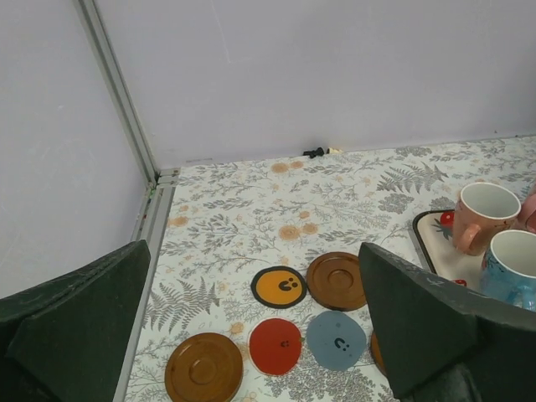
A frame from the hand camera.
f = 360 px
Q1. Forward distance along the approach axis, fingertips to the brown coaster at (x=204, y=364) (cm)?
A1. Close to 7.1 cm.

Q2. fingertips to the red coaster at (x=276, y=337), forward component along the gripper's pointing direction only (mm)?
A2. 110 mm forward.

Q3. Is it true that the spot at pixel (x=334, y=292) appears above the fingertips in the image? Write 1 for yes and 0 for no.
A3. 0.

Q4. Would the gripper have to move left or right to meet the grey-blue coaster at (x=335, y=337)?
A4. Hmm, right.

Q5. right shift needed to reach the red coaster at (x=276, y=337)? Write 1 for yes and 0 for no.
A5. 1

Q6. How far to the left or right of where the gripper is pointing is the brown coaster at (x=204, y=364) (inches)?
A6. That's 2.8 in left.

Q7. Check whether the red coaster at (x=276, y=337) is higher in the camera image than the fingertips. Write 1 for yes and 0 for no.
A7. 0.

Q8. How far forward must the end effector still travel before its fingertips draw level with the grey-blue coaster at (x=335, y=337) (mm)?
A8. Roughly 106 mm ahead of the tips.

